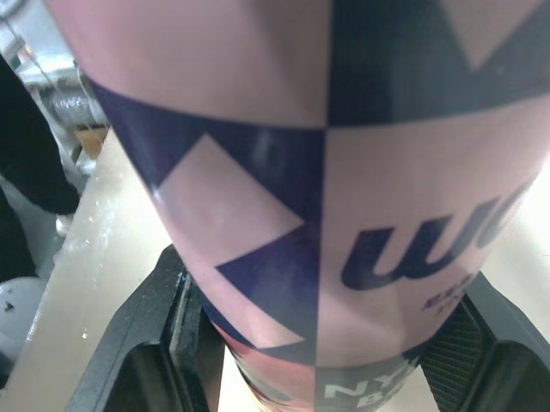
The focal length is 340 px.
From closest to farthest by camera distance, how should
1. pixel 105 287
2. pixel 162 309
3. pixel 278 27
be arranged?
1. pixel 278 27
2. pixel 162 309
3. pixel 105 287

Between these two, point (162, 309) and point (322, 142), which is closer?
point (322, 142)

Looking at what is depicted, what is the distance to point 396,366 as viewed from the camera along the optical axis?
6.3cm

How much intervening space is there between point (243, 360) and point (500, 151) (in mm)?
57

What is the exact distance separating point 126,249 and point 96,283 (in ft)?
0.077

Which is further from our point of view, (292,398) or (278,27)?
(292,398)

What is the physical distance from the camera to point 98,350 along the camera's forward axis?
0.185 feet

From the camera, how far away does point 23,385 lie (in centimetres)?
14.1

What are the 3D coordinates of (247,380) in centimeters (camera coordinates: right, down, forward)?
(-0.7, 4.0, 7.8)

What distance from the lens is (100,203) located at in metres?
0.214

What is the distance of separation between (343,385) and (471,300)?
0.096ft

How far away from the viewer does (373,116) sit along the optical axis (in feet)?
0.108

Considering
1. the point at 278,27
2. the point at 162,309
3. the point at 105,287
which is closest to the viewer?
the point at 278,27

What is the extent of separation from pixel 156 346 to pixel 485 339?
0.057 metres

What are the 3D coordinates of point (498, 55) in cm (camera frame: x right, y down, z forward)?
(2.1, -1.4, 3.1)

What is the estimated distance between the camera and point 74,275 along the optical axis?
0.585 feet

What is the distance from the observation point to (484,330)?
0.059 m

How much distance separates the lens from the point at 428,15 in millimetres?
29

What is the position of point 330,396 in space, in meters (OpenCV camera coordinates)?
(0.010, 0.037, 0.065)

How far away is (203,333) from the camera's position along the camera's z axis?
0.208 ft

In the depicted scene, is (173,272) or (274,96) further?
(173,272)

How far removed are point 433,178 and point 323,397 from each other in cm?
5.0

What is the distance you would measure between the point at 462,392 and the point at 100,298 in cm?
16.2
